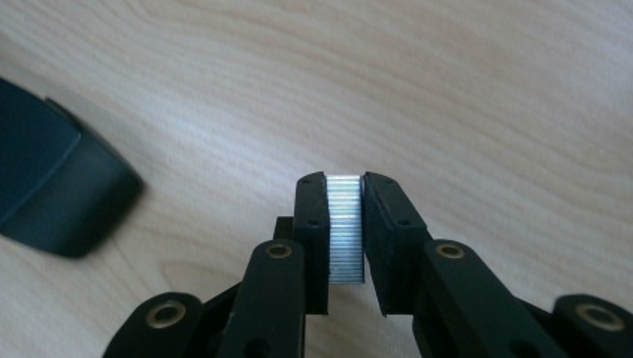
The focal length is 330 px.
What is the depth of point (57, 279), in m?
0.126
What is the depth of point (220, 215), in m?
0.134
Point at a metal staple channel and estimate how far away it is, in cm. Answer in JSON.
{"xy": [345, 261], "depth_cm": 9.7}
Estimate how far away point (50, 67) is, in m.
0.155
